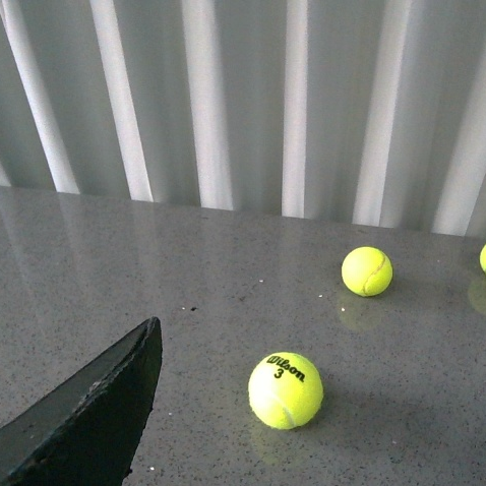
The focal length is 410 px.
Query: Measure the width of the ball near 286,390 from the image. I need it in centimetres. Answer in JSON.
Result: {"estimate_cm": 6.7}
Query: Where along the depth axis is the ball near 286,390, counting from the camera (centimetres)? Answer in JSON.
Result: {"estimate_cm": 34.9}
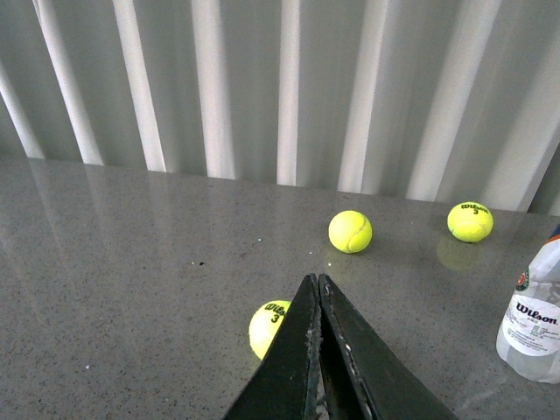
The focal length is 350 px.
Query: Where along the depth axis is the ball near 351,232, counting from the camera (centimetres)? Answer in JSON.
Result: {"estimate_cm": 52.8}
